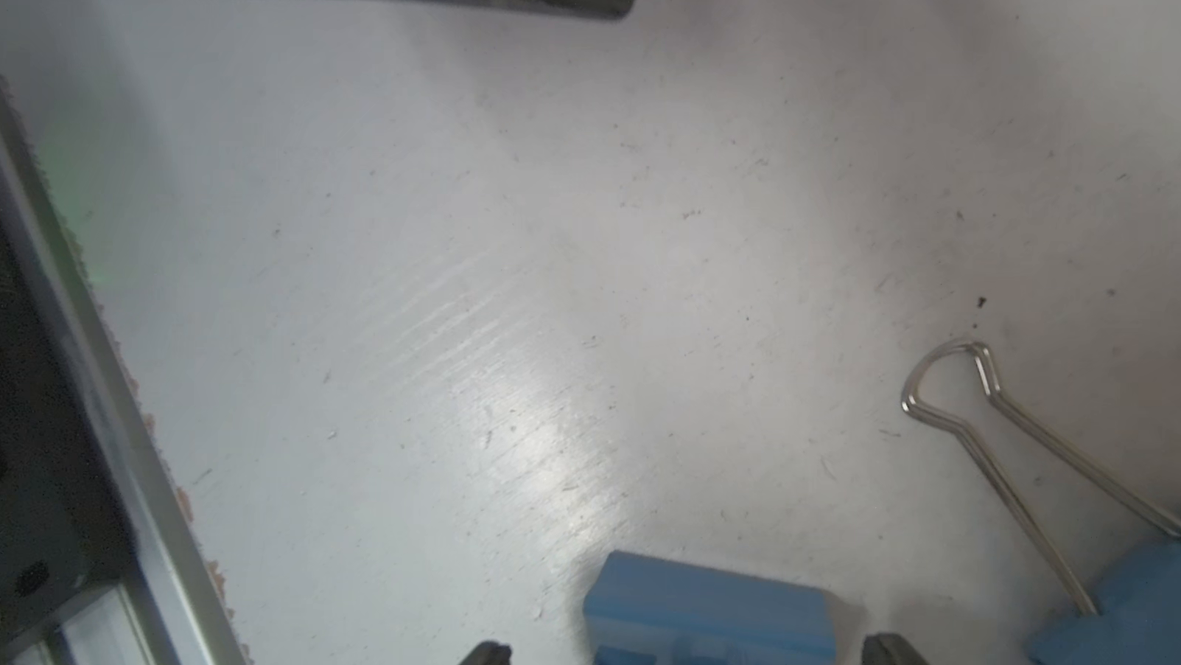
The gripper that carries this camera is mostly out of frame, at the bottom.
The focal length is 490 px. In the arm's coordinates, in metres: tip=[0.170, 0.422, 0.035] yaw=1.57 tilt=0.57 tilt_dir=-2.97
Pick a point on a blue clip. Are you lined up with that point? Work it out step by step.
Blue clip: pixel (709, 630)
Spot straight below the gripper: (677, 647)
Gap right in the image: about 0.007 m
Gap up in the image: about 0.003 m
Image right, in the arm's axes = (cos(yaw), sin(yaw)) = (cos(1.57), sin(1.57)) = (0.001, 1.000)
Image up, in the arm's axes = (-sin(yaw), cos(yaw)) = (-1.000, 0.001)
Move = gap right * image right + gap up * image up = 0.007 * (0.001, 1.000) + 0.003 * (-1.000, 0.001) = (-0.003, 0.007) m
New position = tip + move = (0.170, 0.422) + (-0.003, 0.007) = (0.167, 0.429) m
Length of the move = sqrt((-0.003)^2 + 0.007^2) = 0.008 m
Lined up (within 0.02 m)? 0.008 < 0.02, so yes
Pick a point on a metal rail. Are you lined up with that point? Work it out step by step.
Metal rail: pixel (141, 509)
Spot straight below the gripper: (677, 647)
Gap right in the image: about -0.143 m
Gap up in the image: about 0.020 m
Image right, in the arm's axes = (cos(yaw), sin(yaw)) = (cos(1.57), sin(1.57)) = (0.001, 1.000)
Image up, in the arm's axes = (-sin(yaw), cos(yaw)) = (-1.000, 0.001)
Move = gap right * image right + gap up * image up = -0.143 * (0.001, 1.000) + 0.020 * (-1.000, 0.001) = (-0.020, -0.143) m
New position = tip + move = (0.170, 0.422) + (-0.020, -0.143) = (0.150, 0.279) m
Length of the move = sqrt((-0.020)^2 + (-0.143)^2) = 0.144 m
Lined up (within 0.02 m)? 0.144 >= 0.02, so no
